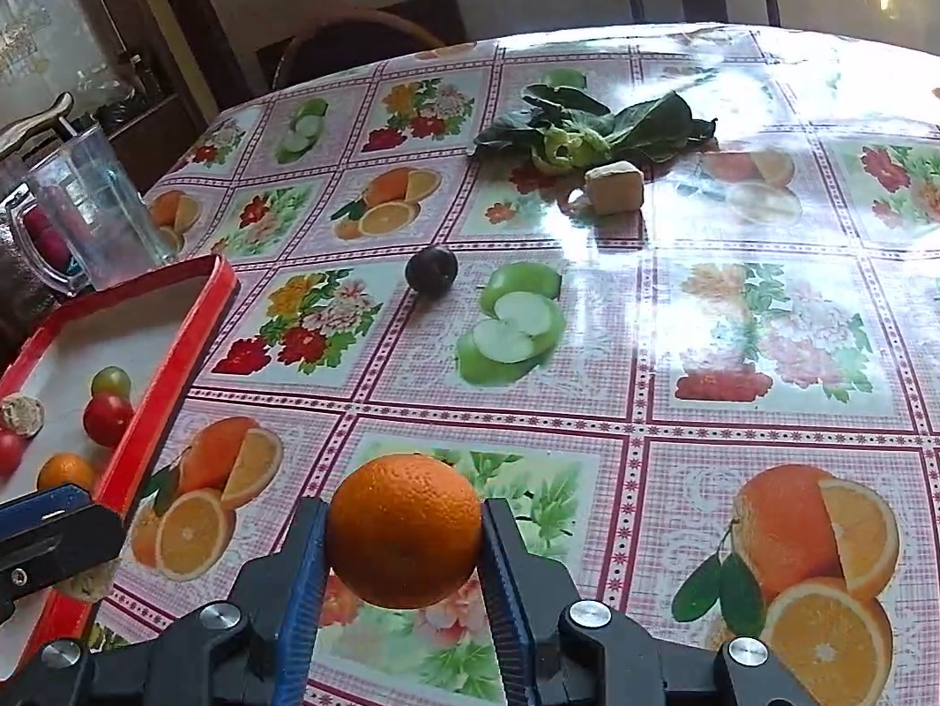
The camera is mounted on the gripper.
To put the dark round fruit at pixel (431, 269) where the red-rimmed white tray at pixel (152, 325) is, should it go right or left in the photo? Left.
Is the red-rimmed white tray at pixel (152, 325) found to the left or right of the large orange at pixel (402, 520) in this wrist-cam image? Left.
With fingers that open to 2 inches, is the large orange at pixel (402, 520) too wide for the gripper to close around it? Nope.
The dark round fruit at pixel (431, 269) won't move. To reach it, does the large orange at pixel (402, 520) go up or down in the image? Up.
If someone dragged the red-rimmed white tray at pixel (152, 325) to the large orange at pixel (402, 520), would that drag bring the object closer to the camera or farther from it? Closer.
Imagine the robot picked up the dark round fruit at pixel (431, 269) and placed it at the large orange at pixel (402, 520). Would it have moved the object closer to the camera or farther from the camera? Closer.
To put the red-rimmed white tray at pixel (152, 325) at the large orange at pixel (402, 520), which way in the frame must it move? Answer with up or down. Down.
